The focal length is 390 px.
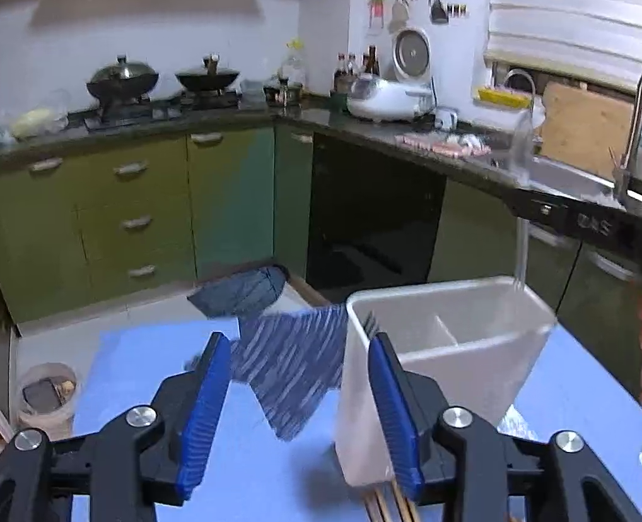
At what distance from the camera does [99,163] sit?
3.983 feet

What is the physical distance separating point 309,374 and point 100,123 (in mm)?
1411

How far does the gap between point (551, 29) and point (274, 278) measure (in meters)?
1.66

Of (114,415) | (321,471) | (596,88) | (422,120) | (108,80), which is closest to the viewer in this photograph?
(321,471)

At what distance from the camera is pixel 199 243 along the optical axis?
1.64 metres

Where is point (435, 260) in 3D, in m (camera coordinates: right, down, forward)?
(0.329, -0.001, 1.085)

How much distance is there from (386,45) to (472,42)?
467 mm

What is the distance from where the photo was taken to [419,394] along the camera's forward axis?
0.298ft

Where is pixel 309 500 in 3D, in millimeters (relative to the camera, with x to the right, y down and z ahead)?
(-7, 192, 268)

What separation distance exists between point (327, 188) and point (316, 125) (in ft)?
0.78

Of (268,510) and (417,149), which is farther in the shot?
(417,149)

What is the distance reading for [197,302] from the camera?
1.67 metres

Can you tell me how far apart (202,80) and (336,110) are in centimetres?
61.8

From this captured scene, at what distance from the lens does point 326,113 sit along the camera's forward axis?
62.81 inches

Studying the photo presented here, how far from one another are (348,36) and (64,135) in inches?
54.52

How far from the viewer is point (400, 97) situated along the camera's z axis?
1384 millimetres

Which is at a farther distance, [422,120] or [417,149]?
[422,120]

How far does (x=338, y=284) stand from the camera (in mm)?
1533

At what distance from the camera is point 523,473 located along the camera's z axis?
2.56 inches

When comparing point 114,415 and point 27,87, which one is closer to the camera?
point 114,415

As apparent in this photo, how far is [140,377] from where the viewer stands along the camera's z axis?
1.205ft

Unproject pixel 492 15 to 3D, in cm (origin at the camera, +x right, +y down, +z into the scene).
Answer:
(72.2, -99.3, 124.9)

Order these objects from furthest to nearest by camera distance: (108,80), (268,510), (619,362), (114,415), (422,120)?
(422,120) → (108,80) → (619,362) → (114,415) → (268,510)
